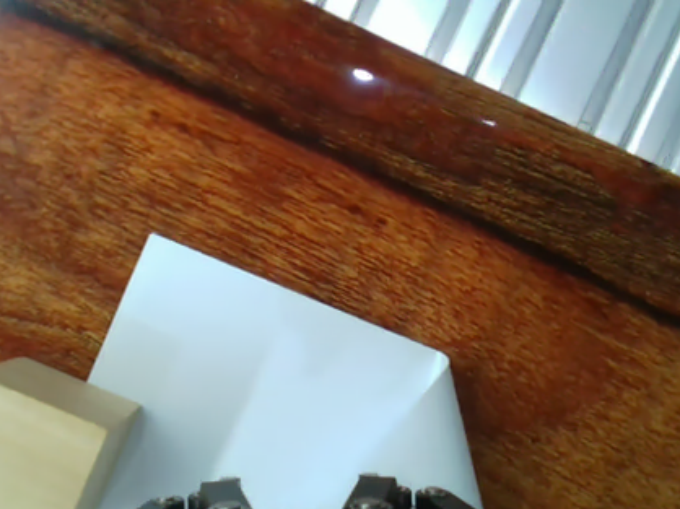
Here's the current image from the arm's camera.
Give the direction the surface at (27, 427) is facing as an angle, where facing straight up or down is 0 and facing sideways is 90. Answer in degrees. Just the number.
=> 2
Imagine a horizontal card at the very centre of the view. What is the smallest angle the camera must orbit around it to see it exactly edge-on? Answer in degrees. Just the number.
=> 85
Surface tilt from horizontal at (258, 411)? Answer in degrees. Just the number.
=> 1
